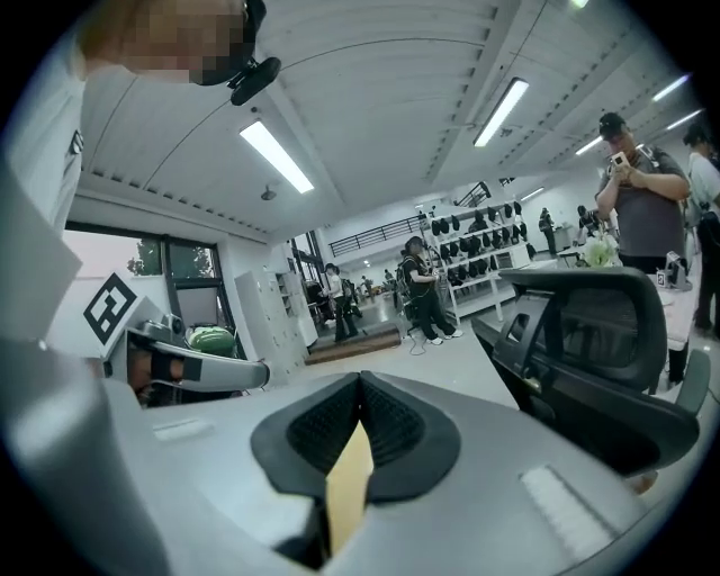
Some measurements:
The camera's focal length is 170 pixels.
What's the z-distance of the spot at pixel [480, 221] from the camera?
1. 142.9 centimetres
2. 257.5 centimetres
2

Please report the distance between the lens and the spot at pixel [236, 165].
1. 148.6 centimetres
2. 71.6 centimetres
1

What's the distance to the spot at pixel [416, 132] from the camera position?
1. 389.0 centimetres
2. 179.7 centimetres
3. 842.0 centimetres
2

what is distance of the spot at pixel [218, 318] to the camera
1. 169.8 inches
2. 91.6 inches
2

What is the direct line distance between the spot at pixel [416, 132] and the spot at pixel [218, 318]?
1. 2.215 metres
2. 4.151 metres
2

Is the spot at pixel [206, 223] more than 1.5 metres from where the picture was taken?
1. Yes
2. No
1

